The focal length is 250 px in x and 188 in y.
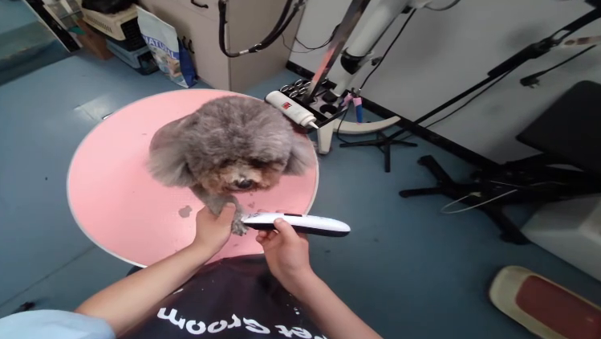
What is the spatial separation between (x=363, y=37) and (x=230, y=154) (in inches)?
35.97

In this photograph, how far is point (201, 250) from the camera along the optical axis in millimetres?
407

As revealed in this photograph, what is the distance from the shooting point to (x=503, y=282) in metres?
1.69

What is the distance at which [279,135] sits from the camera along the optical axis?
320mm

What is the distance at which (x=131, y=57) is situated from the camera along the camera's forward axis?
1513 millimetres

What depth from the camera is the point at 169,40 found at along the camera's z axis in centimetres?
119.4

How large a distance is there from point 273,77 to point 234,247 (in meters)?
1.73

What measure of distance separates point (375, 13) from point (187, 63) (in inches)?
47.19

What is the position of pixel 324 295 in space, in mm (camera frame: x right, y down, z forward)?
(24, 229, 415)

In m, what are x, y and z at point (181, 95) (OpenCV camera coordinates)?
(-0.426, -0.363, 0.819)

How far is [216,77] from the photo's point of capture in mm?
1559

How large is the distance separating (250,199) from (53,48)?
2683 millimetres

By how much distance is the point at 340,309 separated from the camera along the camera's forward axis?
416 millimetres

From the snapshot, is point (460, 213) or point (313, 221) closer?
point (313, 221)

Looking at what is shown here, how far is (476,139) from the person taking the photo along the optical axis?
1.84 metres

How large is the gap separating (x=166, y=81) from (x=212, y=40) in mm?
906

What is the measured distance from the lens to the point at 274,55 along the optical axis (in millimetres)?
1673

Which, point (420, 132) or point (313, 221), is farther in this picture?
point (420, 132)

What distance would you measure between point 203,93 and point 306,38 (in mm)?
1178

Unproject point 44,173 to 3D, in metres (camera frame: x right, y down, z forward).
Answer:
(-1.689, 0.074, 1.274)
